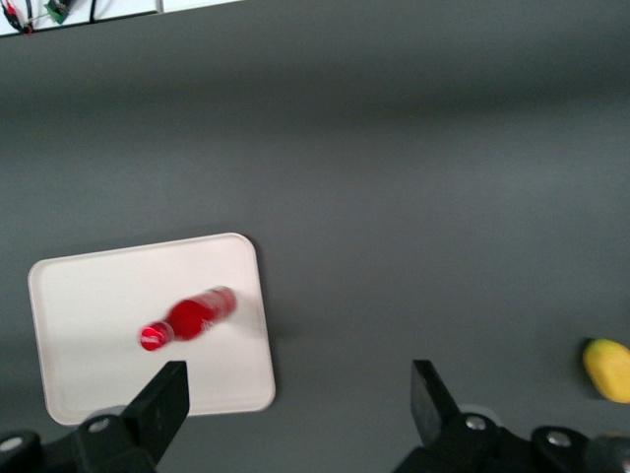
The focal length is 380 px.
So how far away from us is the tray at <99, 306> in this picture, in cm?
58.3 centimetres

Estimate the true distance between the tray at <99, 306> and the spot at pixel <239, 345>. Give it in cm.
22.9 centimetres

Need depth of the spot at pixel <61, 319> from the camera. Give it in cm.
58.7 centimetres

the depth at the spot at pixel <227, 266>, in cm?
55.7 centimetres

What's the range from the camera to the spot at pixel <612, 257>, in cm?
51.5 centimetres

What's the z-distance of the spot at pixel <239, 345> from the camera, in cm?
56.0 centimetres

How much is the distance from the spot at pixel <612, 257> to the spot at pixel <227, 266>, in cm?
53.8 centimetres

